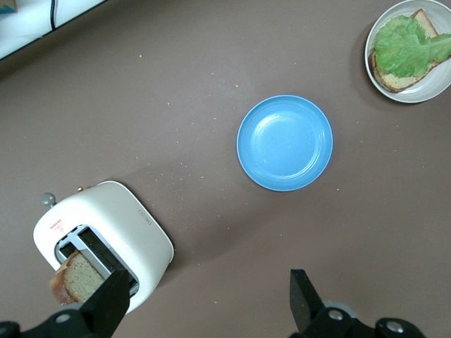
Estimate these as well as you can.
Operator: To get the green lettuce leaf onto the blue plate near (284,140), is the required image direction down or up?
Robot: Down.
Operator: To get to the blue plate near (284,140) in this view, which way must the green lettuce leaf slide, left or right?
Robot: Left.
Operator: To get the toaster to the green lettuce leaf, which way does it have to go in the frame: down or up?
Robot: Up.
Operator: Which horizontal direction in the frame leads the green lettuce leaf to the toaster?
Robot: Left.
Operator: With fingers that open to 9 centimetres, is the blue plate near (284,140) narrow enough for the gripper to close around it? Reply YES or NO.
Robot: NO.
